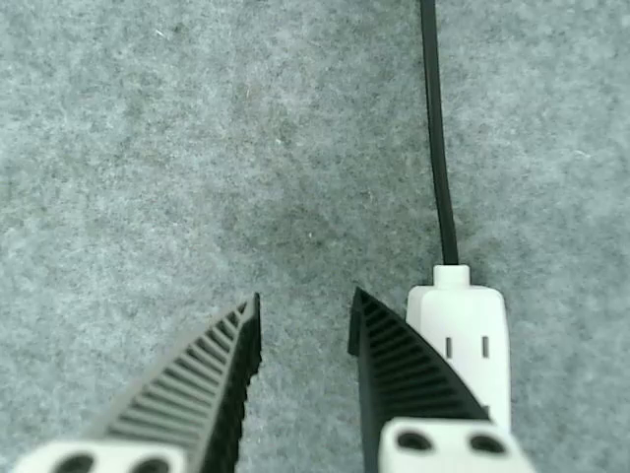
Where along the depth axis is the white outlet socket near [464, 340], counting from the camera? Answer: about 14.4 centimeters
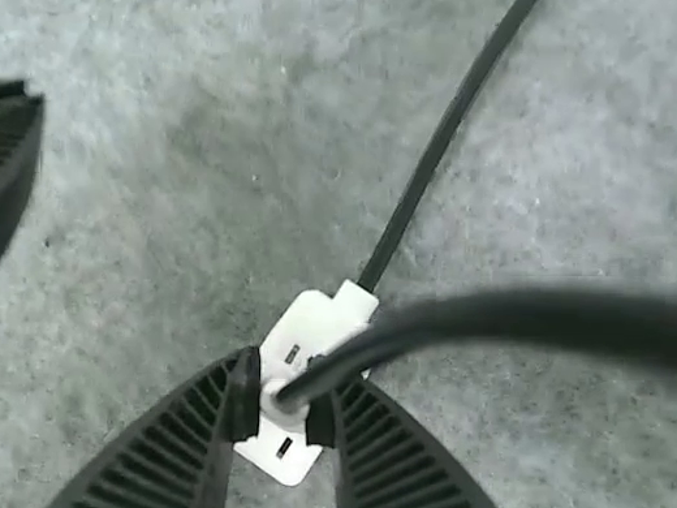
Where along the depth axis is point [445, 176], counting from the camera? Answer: about 18.6 centimeters
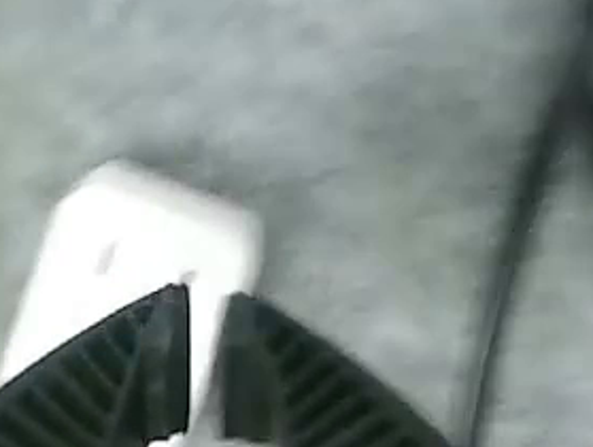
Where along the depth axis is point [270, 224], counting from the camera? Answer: about 17.0 centimeters
